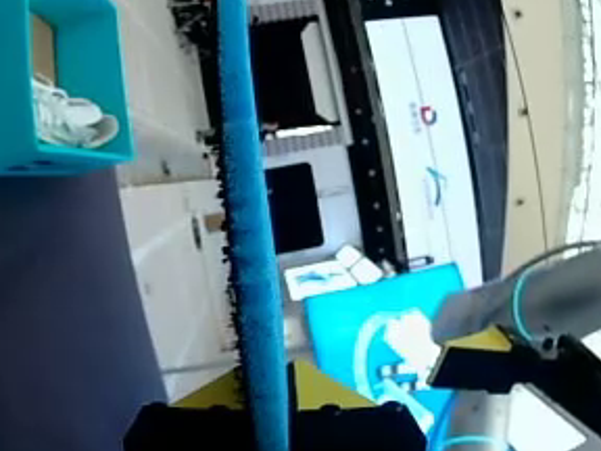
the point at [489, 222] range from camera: 6.95 m
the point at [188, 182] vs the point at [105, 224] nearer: the point at [105, 224]
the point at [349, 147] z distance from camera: 7.69 m
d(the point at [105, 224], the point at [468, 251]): 7.19 m
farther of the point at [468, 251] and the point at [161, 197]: the point at [468, 251]
